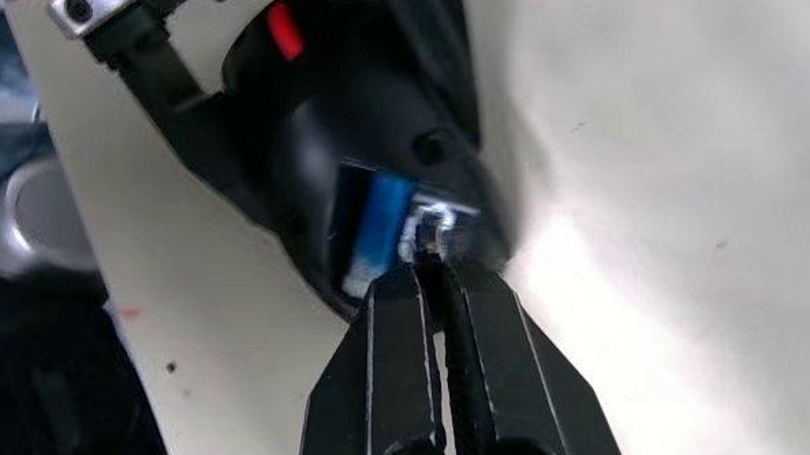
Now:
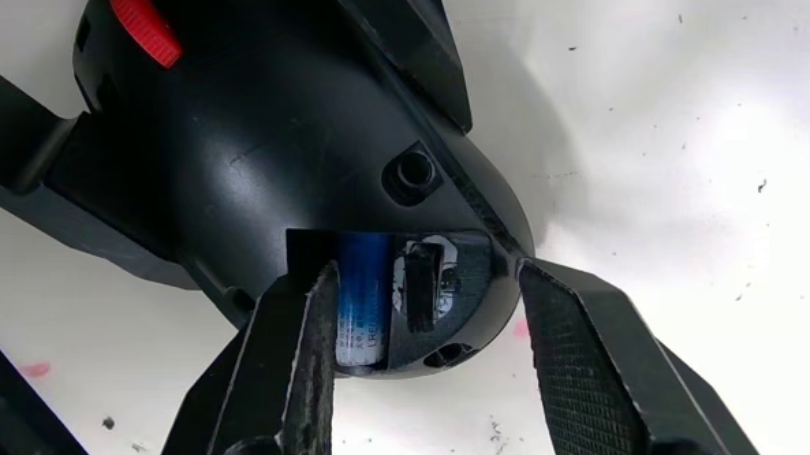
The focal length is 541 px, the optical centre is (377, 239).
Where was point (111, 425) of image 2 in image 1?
[173, 368]
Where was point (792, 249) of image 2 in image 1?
[771, 302]
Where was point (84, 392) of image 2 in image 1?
[162, 335]
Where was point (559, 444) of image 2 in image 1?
on the gripper
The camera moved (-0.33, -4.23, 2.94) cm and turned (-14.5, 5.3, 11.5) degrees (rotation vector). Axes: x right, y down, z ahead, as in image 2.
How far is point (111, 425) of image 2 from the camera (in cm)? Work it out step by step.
In image 1: (173, 368)
Lens distortion: small
Corrected for the turn = (173, 368) rotated by (14.5, -5.3, -11.5) degrees = (139, 274)
Shift in y = 274 - 425 = -151 px
Pixels from centre = 274 - 239 = 35 px
Depth = (focal length * move down - pixels from centre * move ahead) / shift = (541 * (-4.23) - 35 * 2.94) / (-151) = (-2288.43 - 102.9) / (-151) = -2391.33 / (-151) = 15.8 cm
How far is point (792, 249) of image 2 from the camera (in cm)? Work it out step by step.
In image 1: (771, 302)
Lens distortion: small
Corrected for the turn = (771, 302) rotated by (14.5, -5.3, -11.5) degrees = (697, 93)
Shift in y = 93 - 249 = -156 px
Pixels from centre = 93 - 239 = -146 px
Depth = (focal length * move down - pixels from centre * move ahead) / shift = (541 * (-4.23) - (-146) * 2.94) / (-156) = (-2288.43 - (-429.24)) / (-156) = -1859.19 / (-156) = 11.9 cm
